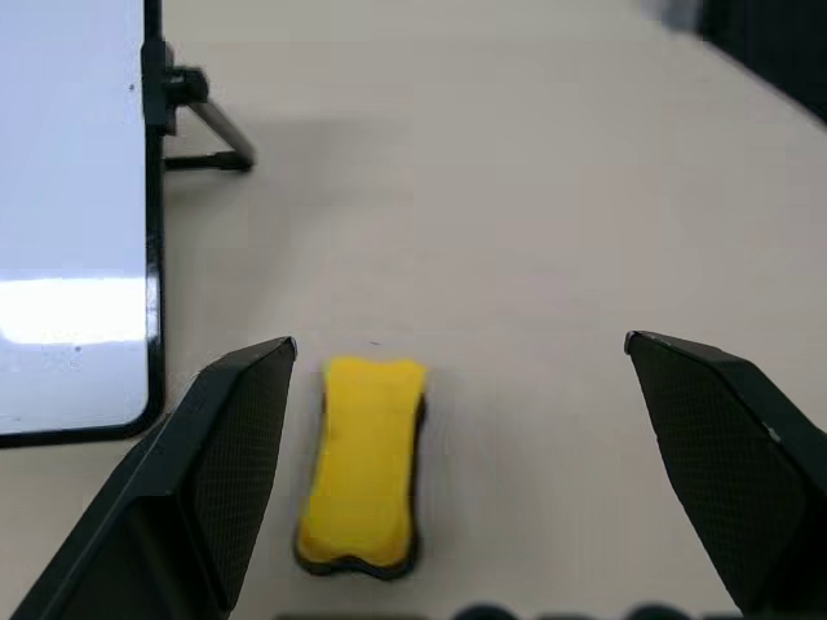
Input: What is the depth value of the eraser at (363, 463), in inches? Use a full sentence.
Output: Measured from the camera, the eraser at (363, 463) is 6.3 in away.
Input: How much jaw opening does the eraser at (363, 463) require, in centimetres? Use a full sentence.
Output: Width-wise, the eraser at (363, 463) comes in at 3.2 cm.
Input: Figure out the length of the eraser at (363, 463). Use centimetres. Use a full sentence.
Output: The longest visible dimension of the eraser at (363, 463) is 6.8 cm.
